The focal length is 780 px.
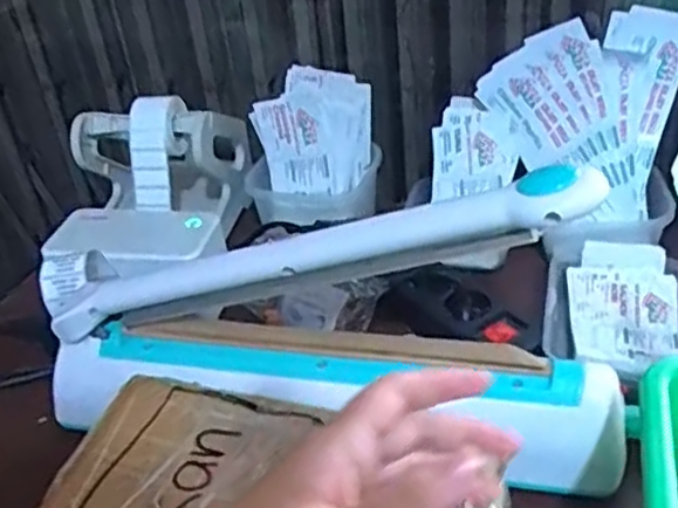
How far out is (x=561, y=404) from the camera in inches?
19.43

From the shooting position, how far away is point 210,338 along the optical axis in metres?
0.563

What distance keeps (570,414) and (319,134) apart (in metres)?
0.370

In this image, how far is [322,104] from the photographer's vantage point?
2.400 feet

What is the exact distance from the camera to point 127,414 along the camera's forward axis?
494 millimetres

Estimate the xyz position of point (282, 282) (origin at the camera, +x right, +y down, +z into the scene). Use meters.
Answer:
(-0.037, 0.019, 0.513)

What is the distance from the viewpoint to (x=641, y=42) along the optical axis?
711 millimetres

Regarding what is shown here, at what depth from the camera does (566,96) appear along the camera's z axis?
2.412 ft

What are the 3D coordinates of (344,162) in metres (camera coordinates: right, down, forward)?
(0.006, -0.088, 0.749)

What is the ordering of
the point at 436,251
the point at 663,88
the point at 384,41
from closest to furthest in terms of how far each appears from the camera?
the point at 436,251
the point at 663,88
the point at 384,41

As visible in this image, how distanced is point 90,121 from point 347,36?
0.292 meters

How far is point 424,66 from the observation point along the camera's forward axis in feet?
2.873

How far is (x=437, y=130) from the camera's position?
78.3cm

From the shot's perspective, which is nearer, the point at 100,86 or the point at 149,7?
the point at 149,7

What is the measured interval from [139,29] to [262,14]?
0.147m

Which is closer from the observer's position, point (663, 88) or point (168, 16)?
point (663, 88)

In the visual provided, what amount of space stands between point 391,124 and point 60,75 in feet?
1.398

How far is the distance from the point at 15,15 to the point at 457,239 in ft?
2.241

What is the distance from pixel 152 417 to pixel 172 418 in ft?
0.042

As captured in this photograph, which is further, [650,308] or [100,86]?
[100,86]

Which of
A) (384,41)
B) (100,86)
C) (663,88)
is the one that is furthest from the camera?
(100,86)

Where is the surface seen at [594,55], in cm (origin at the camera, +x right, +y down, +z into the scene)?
(23.5, -18.2, 71.9)

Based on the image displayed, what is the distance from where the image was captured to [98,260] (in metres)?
0.640
